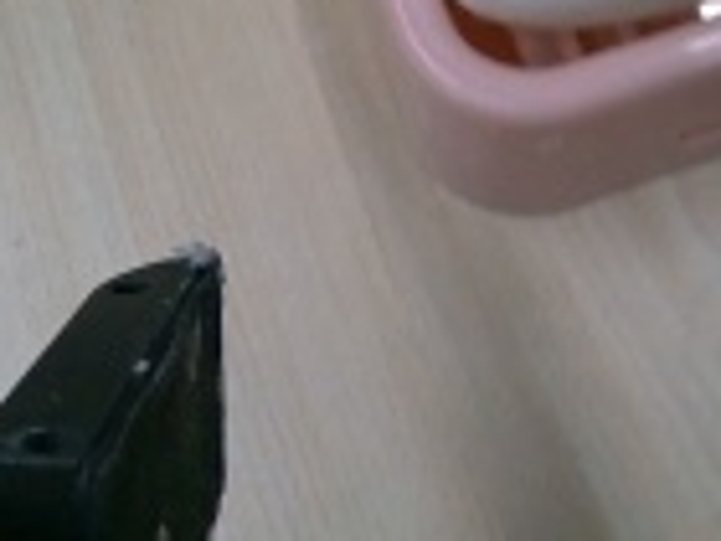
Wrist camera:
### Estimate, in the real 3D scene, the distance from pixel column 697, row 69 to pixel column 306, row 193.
0.065 metres.

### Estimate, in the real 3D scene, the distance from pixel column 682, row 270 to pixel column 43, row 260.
0.101 metres.

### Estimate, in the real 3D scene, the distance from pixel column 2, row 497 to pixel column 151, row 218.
0.116 metres.

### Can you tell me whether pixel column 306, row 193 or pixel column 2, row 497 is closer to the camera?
Pixel column 2, row 497.

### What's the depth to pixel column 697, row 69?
0.143 metres.

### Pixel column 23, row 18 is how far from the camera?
0.195 metres.

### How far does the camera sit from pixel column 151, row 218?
0.182 metres.

